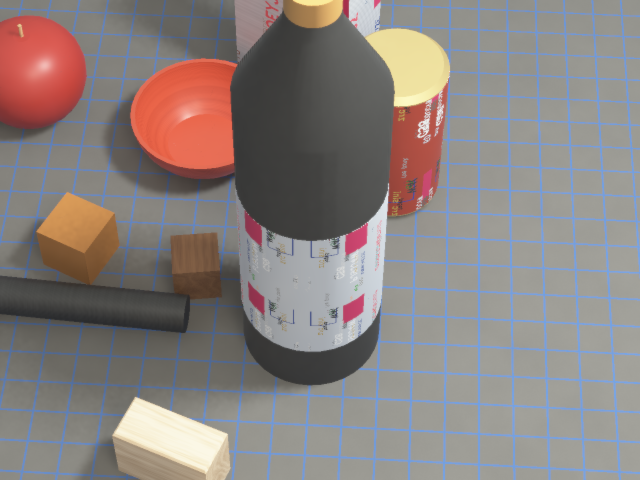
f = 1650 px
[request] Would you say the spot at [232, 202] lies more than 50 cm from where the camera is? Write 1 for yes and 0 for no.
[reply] 1
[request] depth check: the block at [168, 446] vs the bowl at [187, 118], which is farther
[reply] the bowl
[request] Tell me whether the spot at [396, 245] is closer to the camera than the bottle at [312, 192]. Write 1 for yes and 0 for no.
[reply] 0
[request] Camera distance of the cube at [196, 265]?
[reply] 105.8 cm
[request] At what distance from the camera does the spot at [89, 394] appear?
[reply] 103.7 cm
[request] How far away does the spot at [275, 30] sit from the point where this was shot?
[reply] 84.1 cm
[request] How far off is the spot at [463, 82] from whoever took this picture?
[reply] 119.3 cm
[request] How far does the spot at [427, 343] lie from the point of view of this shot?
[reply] 106.1 cm
